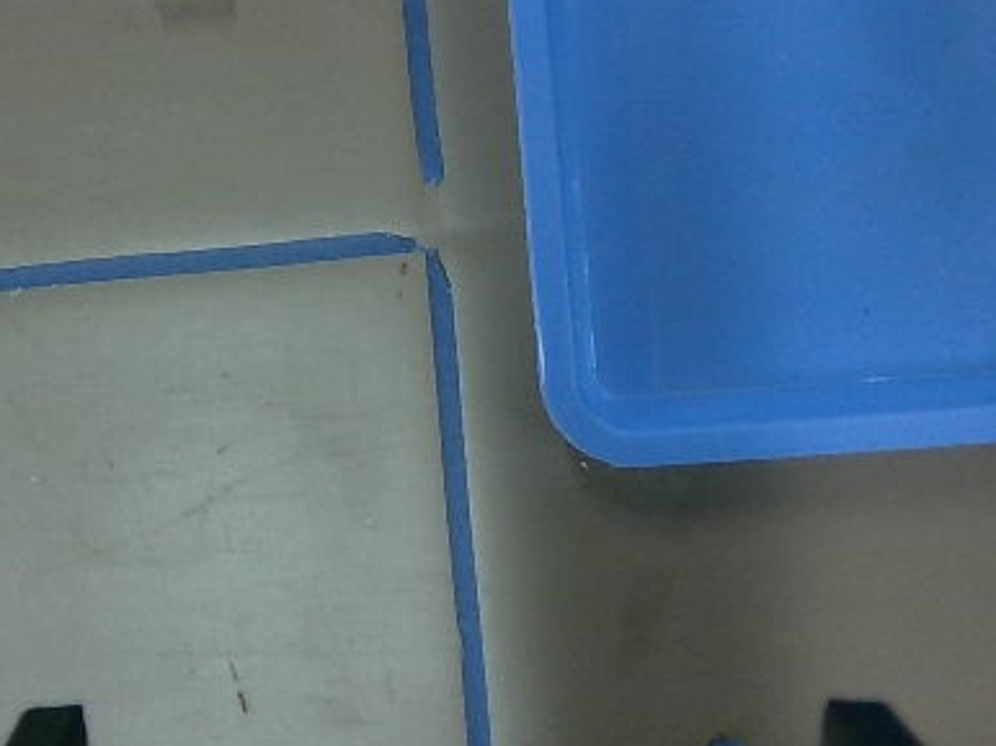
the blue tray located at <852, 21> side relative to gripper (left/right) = right
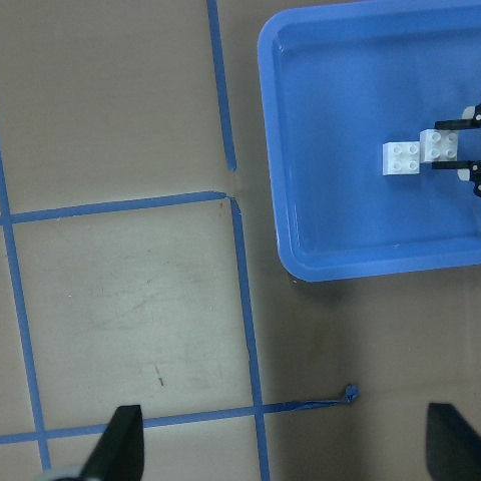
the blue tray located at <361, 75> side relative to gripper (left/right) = right
